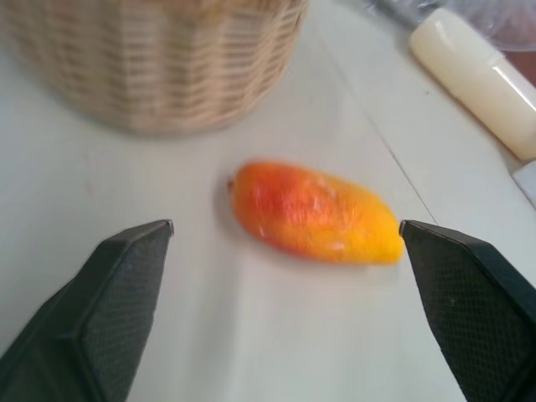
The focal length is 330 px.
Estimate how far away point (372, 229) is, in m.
0.194
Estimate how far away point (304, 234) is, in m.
0.180
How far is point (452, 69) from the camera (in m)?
0.394
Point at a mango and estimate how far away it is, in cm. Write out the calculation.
Position in the image: (311, 213)
Edges: (304, 257), (328, 175)
Span in pixels = sqrt((328 - 304)**2 + (257 - 175)**2) = 85 px
True span ~ 5.1 cm
Depth = focal length * true span / span in pixels = 330 * 5.1 / 85 = 19.8 cm
